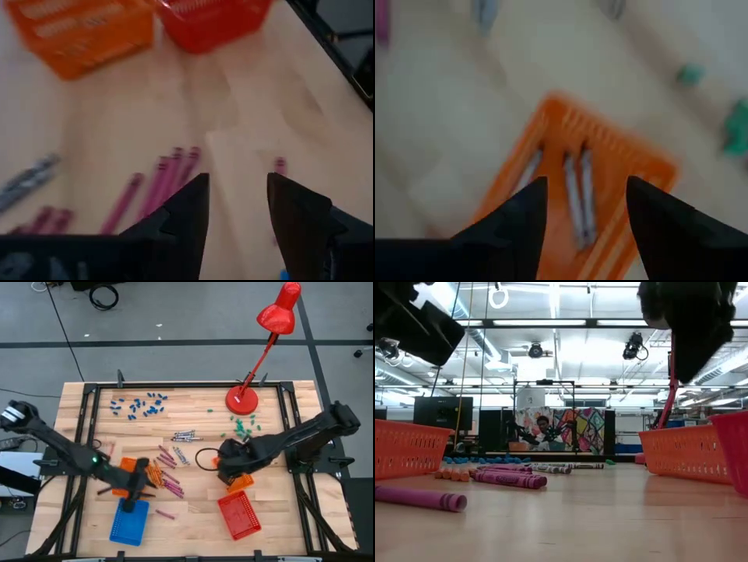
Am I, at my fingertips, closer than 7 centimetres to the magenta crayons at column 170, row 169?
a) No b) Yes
a
